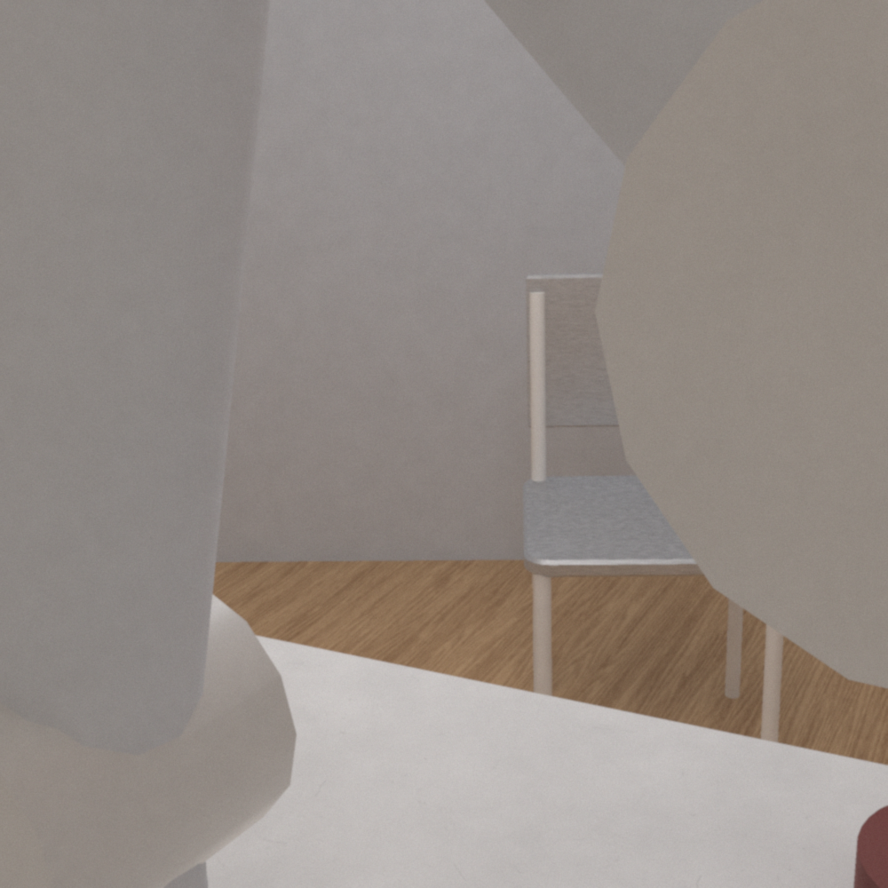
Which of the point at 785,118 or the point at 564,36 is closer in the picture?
the point at 785,118

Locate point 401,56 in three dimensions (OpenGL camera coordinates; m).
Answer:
(-0.094, 0.866, -2.976)

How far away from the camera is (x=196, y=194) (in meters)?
0.366

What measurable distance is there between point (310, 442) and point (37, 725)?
285.2 cm

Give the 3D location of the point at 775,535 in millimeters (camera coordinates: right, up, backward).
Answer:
(50, -14, -199)

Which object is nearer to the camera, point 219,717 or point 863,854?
point 219,717

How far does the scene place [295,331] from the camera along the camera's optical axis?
125.35 inches

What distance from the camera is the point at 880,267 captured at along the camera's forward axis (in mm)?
180

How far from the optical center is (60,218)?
1.169ft

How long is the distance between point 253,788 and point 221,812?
0.057 feet

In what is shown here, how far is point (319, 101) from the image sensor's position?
3015mm

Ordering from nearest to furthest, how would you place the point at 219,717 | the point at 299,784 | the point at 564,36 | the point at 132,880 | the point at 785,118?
the point at 785,118
the point at 564,36
the point at 132,880
the point at 219,717
the point at 299,784

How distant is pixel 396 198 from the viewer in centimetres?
307.4

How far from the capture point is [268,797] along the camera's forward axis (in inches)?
19.67

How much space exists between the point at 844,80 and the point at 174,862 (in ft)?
1.220

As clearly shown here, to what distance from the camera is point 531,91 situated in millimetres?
2984

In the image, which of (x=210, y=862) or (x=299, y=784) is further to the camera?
(x=299, y=784)

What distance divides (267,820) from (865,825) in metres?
0.310

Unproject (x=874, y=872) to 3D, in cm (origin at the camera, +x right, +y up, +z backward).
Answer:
(18.9, -18.9, -58.6)

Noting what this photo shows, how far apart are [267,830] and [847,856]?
0.990 ft

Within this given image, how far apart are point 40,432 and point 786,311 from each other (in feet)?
0.836

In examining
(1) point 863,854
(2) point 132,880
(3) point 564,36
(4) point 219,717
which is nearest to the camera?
(3) point 564,36

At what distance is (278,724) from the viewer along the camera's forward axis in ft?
1.619
